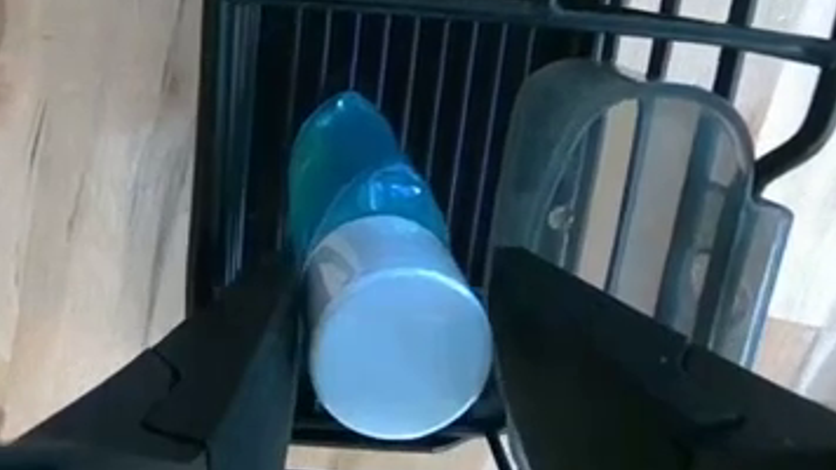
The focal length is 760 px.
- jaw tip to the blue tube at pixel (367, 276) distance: 2.4 cm.
